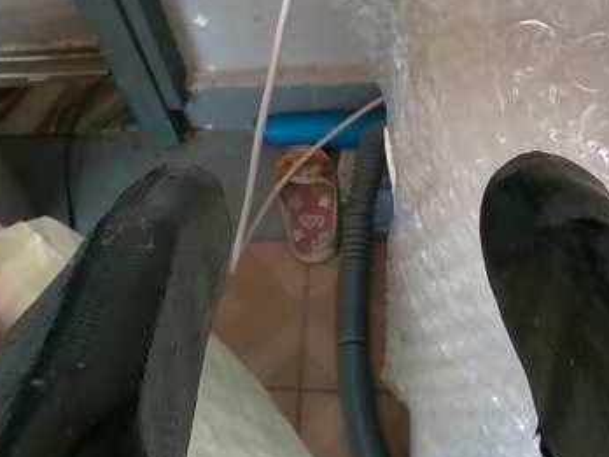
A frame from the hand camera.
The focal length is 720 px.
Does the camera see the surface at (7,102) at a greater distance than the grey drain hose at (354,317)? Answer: Yes
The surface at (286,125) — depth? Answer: Depth: 92.7 centimeters.
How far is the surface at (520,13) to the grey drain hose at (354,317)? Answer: Best guess: 75.1 centimeters.
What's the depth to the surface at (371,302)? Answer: Maybe 86.9 centimeters.
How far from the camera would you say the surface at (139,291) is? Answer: It's about 7.0 centimeters away.
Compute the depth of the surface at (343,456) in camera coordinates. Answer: 81.1 centimeters or so.
